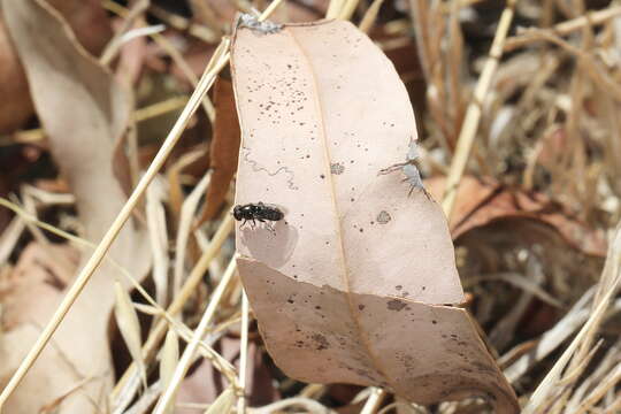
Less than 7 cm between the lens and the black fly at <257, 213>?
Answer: No
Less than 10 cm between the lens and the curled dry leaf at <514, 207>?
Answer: No
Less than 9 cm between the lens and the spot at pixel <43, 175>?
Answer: No
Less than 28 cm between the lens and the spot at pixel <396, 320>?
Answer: Yes
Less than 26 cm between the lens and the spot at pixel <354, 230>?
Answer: Yes
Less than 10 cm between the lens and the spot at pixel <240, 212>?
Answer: No
